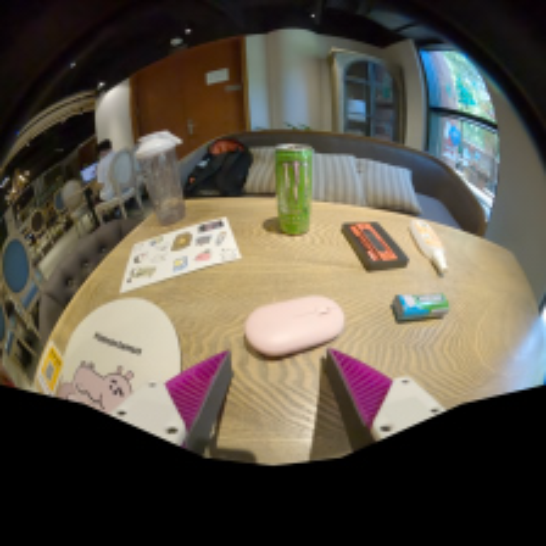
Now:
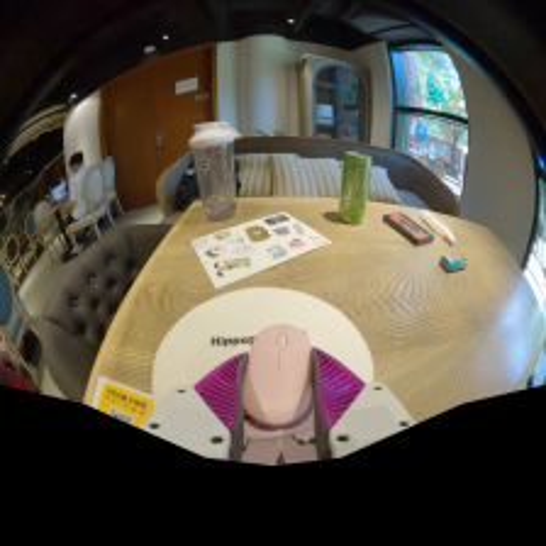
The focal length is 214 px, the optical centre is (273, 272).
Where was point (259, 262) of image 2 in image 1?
[159, 273]
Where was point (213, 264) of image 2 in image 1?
[131, 270]
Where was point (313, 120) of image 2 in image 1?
[343, 116]
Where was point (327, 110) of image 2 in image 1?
[360, 106]
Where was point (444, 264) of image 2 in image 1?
[396, 307]
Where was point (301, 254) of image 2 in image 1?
[198, 269]
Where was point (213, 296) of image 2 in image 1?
[114, 299]
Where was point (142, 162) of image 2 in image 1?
hidden
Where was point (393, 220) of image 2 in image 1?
[352, 232]
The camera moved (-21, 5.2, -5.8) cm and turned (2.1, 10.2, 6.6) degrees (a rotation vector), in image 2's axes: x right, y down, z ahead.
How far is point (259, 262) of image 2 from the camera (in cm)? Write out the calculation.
In image 1: (159, 273)
Lens distortion: too large to triangulate
Estimated depth ≈ 32.9 cm
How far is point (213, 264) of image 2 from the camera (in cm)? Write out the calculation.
In image 1: (131, 270)
Lens distortion: too large to triangulate
Estimated depth ≈ 33.0 cm
